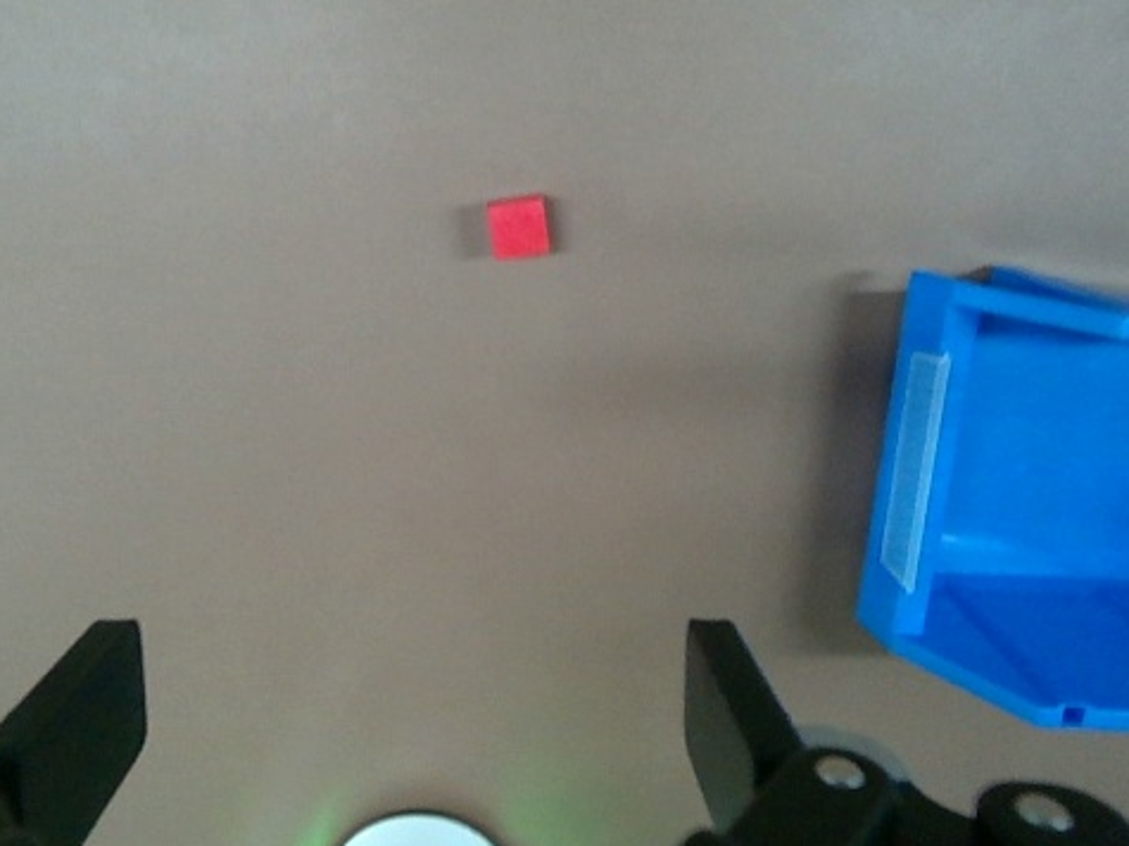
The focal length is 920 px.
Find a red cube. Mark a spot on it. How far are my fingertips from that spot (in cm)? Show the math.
Where the fingertips would meet: at (417, 681), depth ≈ 16.4 cm
Red cube: at (519, 217), depth ≈ 58.1 cm
Ahead = object depth - fingertip depth = 58.1 - 16.4 = 41.7 cm
Right of the fingertips ≈ 3.8 cm
Down from the fingertips ≈ -13.5 cm
Distance = √(ahead² + right² + down²) = √(41.7² + 3.8² + (-13.5)²) = 44.0 cm
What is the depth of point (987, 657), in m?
0.551
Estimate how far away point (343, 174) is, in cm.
59.6
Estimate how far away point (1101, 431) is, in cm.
60.9
